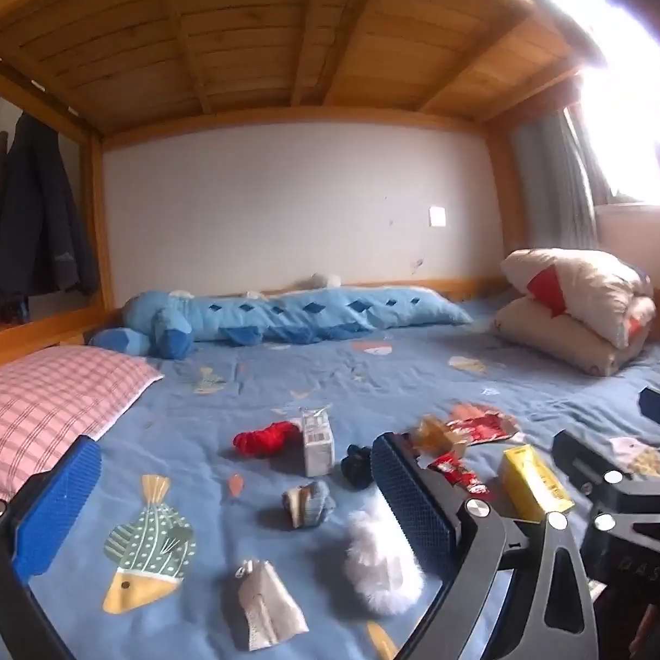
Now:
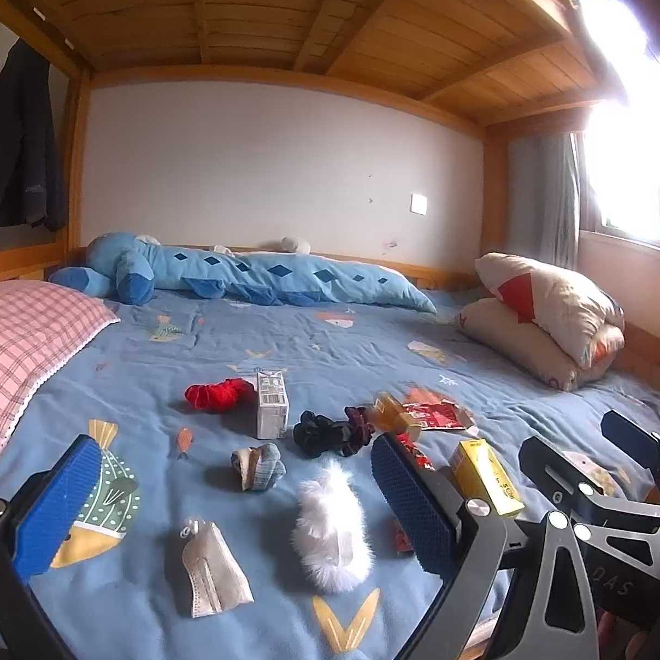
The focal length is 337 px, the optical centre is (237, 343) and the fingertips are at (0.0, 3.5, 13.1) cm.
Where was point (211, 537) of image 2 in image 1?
[264, 574]
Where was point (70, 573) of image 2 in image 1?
[130, 618]
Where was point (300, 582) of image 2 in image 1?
[354, 609]
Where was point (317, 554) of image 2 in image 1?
[368, 581]
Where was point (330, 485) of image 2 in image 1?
[378, 513]
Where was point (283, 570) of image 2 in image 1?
[337, 599]
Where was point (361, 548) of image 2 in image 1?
[412, 570]
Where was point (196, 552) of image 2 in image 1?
[251, 590]
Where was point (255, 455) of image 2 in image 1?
[304, 493]
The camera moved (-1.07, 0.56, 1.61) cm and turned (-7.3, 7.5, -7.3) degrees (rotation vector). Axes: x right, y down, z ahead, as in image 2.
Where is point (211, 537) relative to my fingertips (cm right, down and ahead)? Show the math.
In image 1: (264, 574)
Lens distortion: too large to triangulate
Estimated depth ≈ 23.8 cm
Right of the camera ≈ -2.1 cm
Down from the camera ≈ 15.6 cm
Offset = (right, down, depth) - fingertips = (-2.1, 15.6, 23.8) - (0.0, 3.5, 13.1) = (-2.1, 12.1, 10.7) cm
Between the fingers? no
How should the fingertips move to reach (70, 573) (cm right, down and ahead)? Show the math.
In image 1: (130, 618)
Lens distortion: too large to triangulate
Estimated depth ≈ 20.8 cm
Right of the camera ≈ -14.0 cm
Down from the camera ≈ 19.3 cm
Offset = (right, down, depth) - fingertips = (-14.0, 19.3, 20.8) - (0.0, 3.5, 13.1) = (-14.0, 15.8, 7.7) cm
Between the fingers? no
